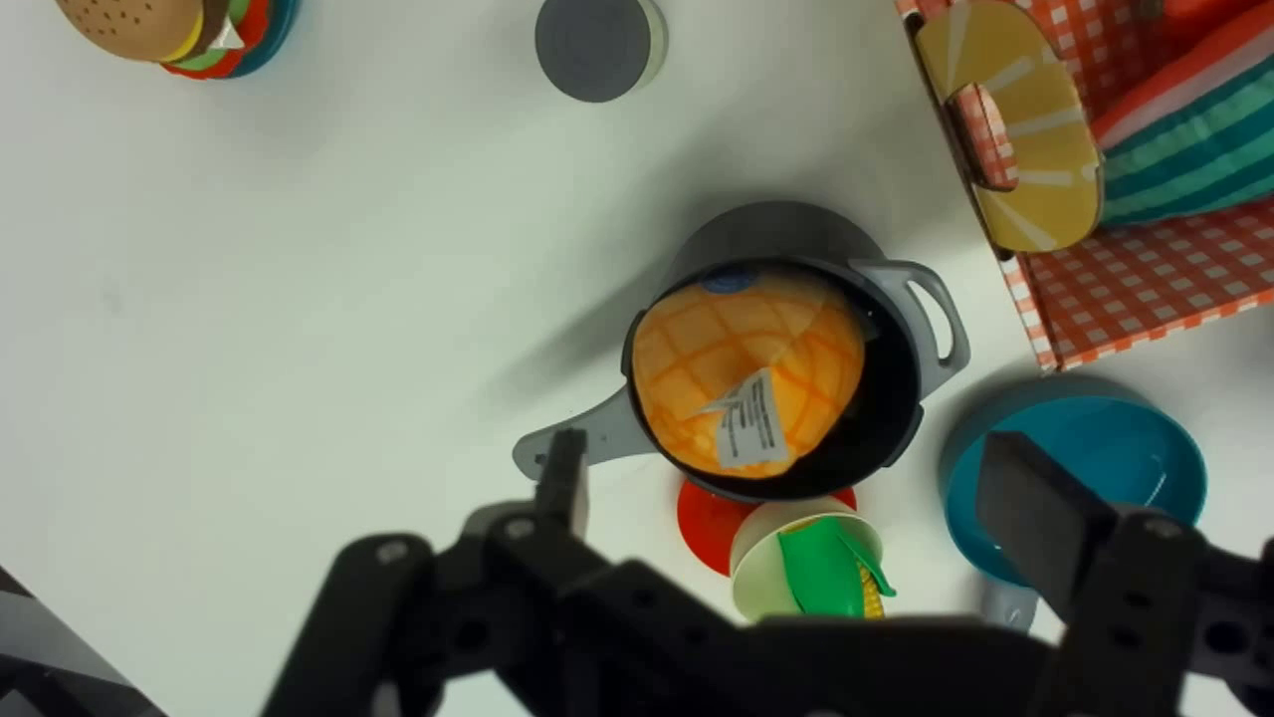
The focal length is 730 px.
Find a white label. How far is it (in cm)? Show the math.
Pixel: (749, 441)
Edges: (718, 426), (777, 413)
Size in pixels = sqrt((777 - 718)^2 + (426 - 413)^2) = 60 px
Real size: about 1.8 cm
Distance = focal length * real size / size in pixels = 730 * 1.8 / 60 = 21.9 cm
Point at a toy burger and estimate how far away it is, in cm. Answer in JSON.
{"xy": [210, 38], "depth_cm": 31.0}
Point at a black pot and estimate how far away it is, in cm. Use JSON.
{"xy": [771, 232], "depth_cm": 28.4}
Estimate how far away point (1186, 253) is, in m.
0.262
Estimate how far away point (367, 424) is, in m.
0.430
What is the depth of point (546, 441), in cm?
33.6
